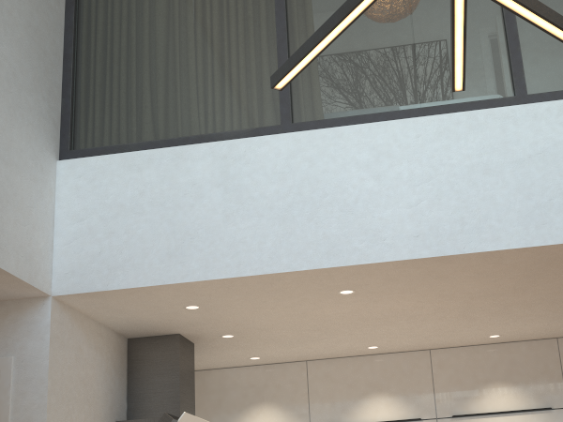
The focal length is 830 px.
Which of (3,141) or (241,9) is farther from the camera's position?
(241,9)

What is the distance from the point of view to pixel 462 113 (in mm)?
3909

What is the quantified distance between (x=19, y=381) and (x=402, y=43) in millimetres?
2435

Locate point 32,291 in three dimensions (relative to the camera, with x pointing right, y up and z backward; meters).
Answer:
(-1.14, -0.37, -3.90)

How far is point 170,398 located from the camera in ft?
15.4

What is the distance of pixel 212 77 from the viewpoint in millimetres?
4301

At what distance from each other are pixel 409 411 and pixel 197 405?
1479mm

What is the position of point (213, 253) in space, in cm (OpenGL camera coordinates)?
(-32, -20, -391)

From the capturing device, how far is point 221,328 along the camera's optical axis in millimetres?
4760

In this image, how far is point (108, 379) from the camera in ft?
14.8

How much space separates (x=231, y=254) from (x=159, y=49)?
1.23 m

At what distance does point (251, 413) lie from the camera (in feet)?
18.7

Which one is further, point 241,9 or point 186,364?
point 186,364

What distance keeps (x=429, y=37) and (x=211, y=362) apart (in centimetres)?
270

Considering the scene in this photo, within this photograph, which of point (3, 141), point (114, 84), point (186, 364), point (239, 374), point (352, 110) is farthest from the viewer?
point (239, 374)

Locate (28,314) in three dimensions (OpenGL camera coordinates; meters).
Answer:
(-1.19, -0.49, -3.98)

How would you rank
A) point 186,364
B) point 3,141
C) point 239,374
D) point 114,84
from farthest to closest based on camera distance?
point 239,374, point 186,364, point 114,84, point 3,141

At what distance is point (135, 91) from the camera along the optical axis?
436 cm

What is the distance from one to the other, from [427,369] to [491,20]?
2.49m

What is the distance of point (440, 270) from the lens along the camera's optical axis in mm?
3891

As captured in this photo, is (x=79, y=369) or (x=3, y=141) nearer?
(x=3, y=141)

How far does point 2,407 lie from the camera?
383 cm

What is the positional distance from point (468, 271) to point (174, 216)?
4.70ft
